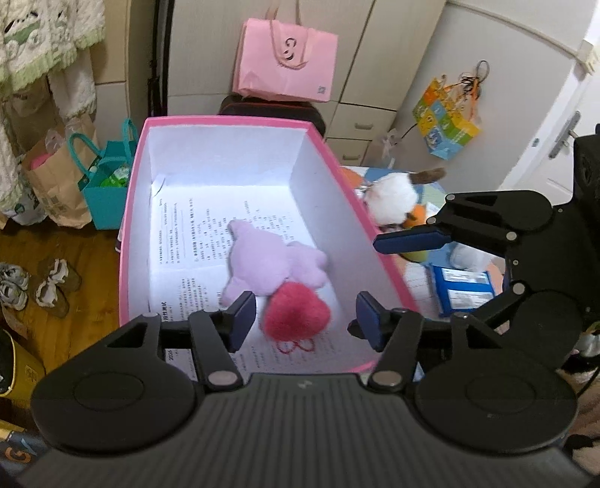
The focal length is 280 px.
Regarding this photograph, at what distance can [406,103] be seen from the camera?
1.180 m

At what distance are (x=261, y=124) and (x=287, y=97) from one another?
2.008 feet

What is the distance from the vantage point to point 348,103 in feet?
3.657

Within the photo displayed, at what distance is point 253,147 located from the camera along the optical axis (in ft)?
1.105

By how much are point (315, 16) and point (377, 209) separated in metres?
0.809

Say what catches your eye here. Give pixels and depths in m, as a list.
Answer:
- printed paper sheets (195, 240): 0.304 m
- teal tote bag (105, 188): 0.669 m
- lilac plush animal (270, 263): 0.274 m
- white furry toy (392, 197): 0.366 m

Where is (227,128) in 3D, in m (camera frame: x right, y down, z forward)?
(-0.089, -0.120, 0.304)

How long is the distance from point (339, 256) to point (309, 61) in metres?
0.765

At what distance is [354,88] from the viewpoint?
3.475 feet

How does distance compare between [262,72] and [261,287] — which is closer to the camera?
[261,287]

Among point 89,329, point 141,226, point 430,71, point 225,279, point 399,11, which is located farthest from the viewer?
point 430,71

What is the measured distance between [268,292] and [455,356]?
22.1 centimetres

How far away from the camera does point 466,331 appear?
0.079 meters

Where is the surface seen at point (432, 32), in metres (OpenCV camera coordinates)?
(0.567, -0.872, 0.896)

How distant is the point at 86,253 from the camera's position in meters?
0.886

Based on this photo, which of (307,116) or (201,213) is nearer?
(201,213)

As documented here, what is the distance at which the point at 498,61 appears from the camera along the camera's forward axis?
26.53 inches

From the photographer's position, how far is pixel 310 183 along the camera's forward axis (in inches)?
13.53
